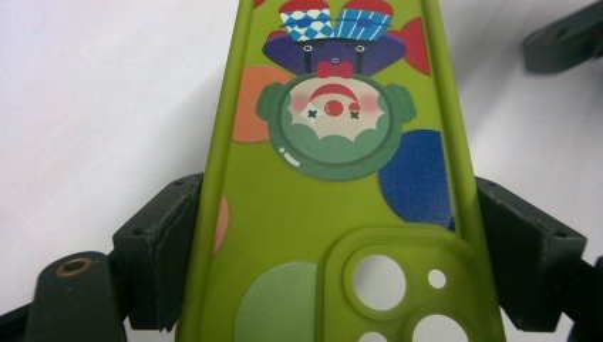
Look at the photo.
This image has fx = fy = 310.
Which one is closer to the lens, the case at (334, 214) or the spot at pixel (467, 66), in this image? The case at (334, 214)
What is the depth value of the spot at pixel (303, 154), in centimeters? 8.1 cm
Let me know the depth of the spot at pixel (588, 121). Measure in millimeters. 197 mm
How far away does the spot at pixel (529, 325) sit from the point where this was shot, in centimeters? 6.2 cm
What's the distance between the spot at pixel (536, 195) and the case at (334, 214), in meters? 0.163 m
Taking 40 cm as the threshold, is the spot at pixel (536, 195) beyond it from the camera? No
